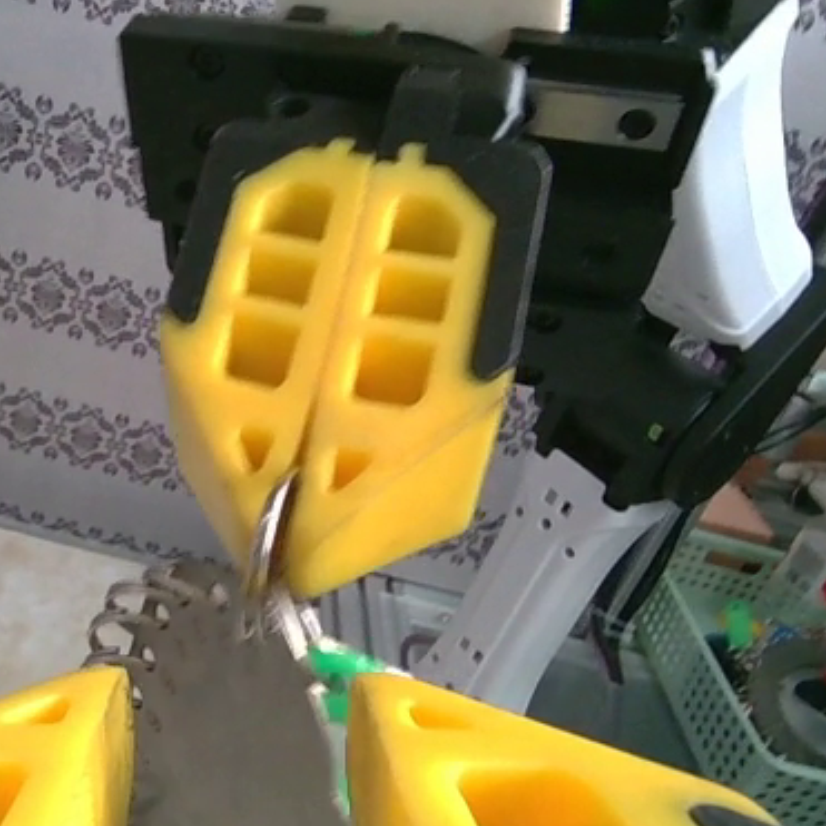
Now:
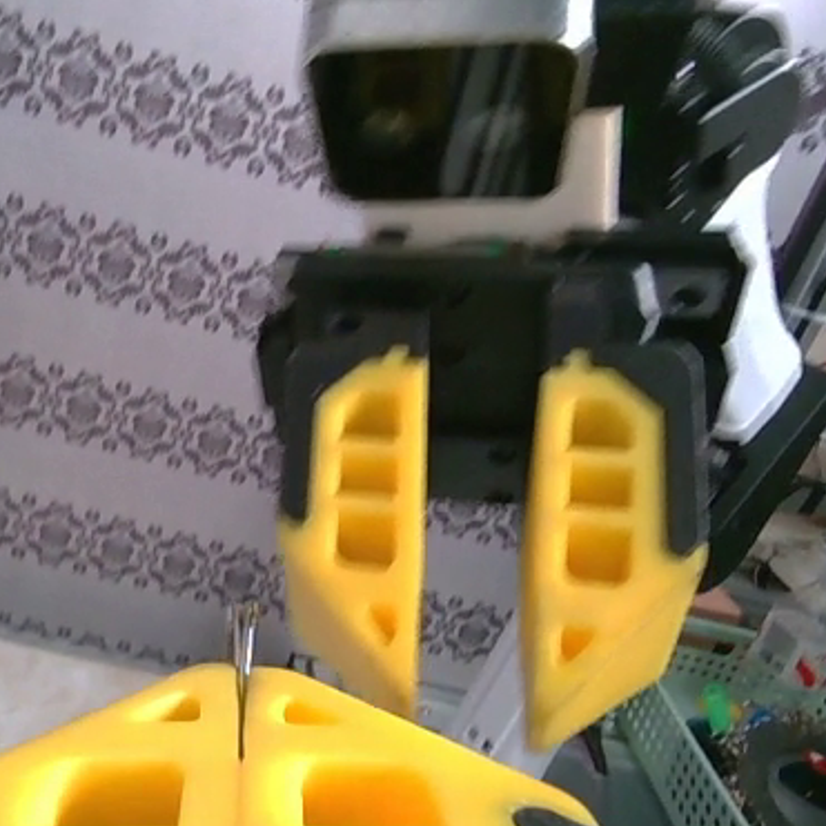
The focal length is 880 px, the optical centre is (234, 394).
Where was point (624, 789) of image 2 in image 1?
[638, 699]
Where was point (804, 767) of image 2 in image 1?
[821, 682]
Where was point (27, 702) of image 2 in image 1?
[58, 595]
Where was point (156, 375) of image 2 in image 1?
hidden
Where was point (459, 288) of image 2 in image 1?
moved
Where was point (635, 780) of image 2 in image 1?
[650, 691]
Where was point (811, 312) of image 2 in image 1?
out of view
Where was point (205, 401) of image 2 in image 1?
hidden
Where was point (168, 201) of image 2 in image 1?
hidden
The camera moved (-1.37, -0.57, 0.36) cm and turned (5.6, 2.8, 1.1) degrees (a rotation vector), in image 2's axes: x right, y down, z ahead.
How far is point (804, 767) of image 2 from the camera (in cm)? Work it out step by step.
In image 1: (821, 682)
Lens distortion: too large to triangulate
Depth ≈ 77.9 cm
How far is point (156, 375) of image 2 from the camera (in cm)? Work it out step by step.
In image 1: hidden, so can't triangulate
Depth ≈ 76.0 cm
